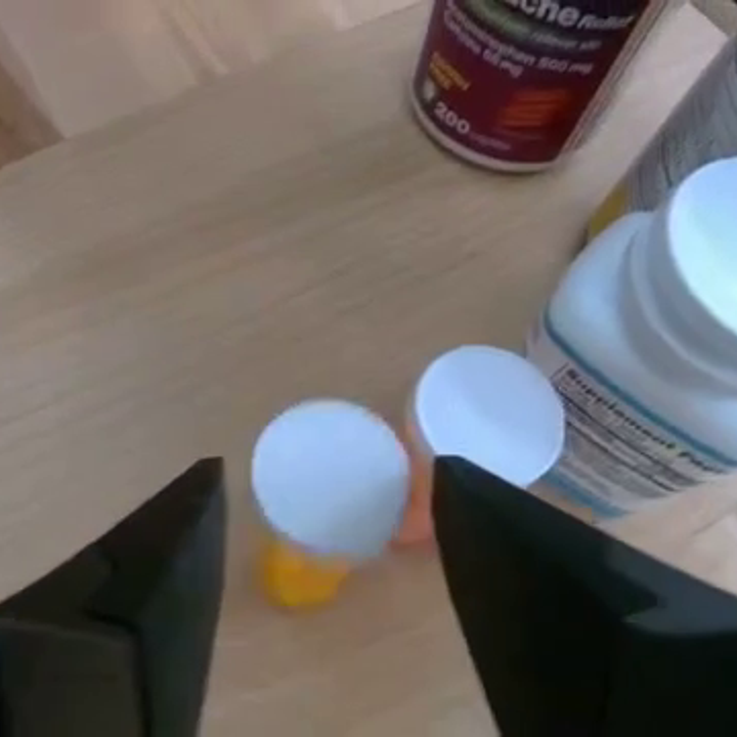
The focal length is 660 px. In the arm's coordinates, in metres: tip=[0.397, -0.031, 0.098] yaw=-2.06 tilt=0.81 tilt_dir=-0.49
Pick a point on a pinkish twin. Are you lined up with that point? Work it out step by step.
Pinkish twin: at (480, 428)
Spot straight below the gripper: (319, 546)
Gap right in the picture: about 0.023 m
Gap up in the picture: about 0.009 m
Picture right, in the arm's axes = (cos(yaw), sin(yaw)) = (cos(-2.06), sin(-2.06)) = (-0.470, -0.883)
Picture up, in the arm's axes = (-sin(yaw), cos(yaw)) = (0.883, -0.470)
Move = gap right * picture right + gap up * picture up = 0.023 * (-0.470, -0.883) + 0.009 * (0.883, -0.470) = (-0.003, -0.025) m
Target = tip + move = (0.397, -0.031) + (-0.003, -0.025) = (0.394, -0.056) m
Distance to move = sqrt((-0.003)^2 + (-0.025)^2) = 0.025 m
Lined up (within 0.02 m)? 0.025 >= 0.02, so no
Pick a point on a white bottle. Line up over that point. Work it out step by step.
White bottle: at (715, 330)
Spot straight below the gripper: (319, 546)
Gap right in the picture: about 0.055 m
Gap up in the picture: about 0.019 m
Picture right, in the arm's axes = (cos(yaw), sin(yaw)) = (cos(-2.06), sin(-2.06)) = (-0.470, -0.883)
Picture up, in the arm's axes = (-sin(yaw), cos(yaw)) = (0.883, -0.470)
Move = gap right * picture right + gap up * picture up = 0.055 * (-0.470, -0.883) + 0.019 * (0.883, -0.470) = (-0.009, -0.057) m
Target = tip + move = (0.397, -0.031) + (-0.009, -0.057) = (0.388, -0.088) m
Distance to move = sqrt((-0.009)^2 + (-0.057)^2) = 0.058 m
Lined up to begin with (within 0.02 m)? 0.058 >= 0.02, so no
